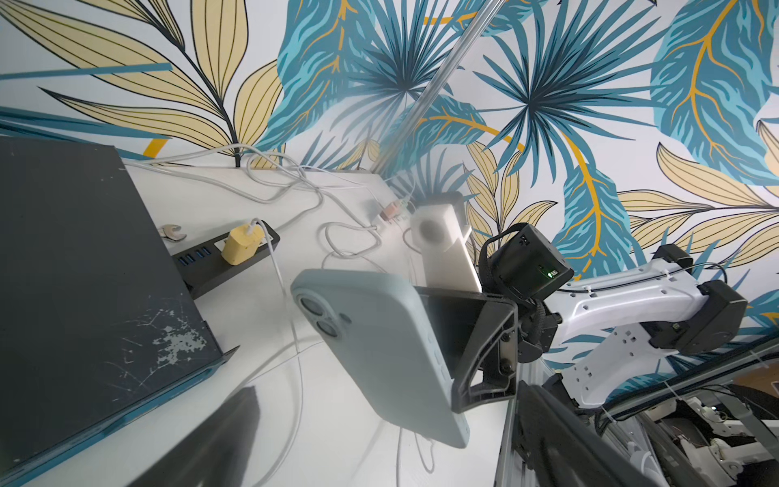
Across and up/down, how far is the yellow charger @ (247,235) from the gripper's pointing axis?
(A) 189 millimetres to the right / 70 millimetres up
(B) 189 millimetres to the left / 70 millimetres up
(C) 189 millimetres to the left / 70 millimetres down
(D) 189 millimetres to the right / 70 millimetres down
C
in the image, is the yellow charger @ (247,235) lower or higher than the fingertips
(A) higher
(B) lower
A
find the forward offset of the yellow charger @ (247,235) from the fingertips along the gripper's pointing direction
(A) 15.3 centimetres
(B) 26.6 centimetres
B
